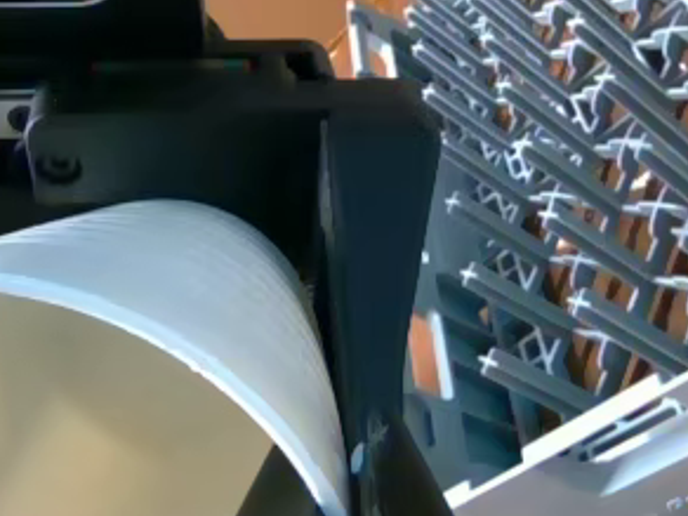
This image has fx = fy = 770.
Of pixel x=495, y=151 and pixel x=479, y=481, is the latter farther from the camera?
Nope
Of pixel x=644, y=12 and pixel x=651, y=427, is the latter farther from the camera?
Nope
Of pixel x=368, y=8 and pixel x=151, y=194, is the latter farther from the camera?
Nope
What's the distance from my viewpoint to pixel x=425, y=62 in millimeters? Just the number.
550
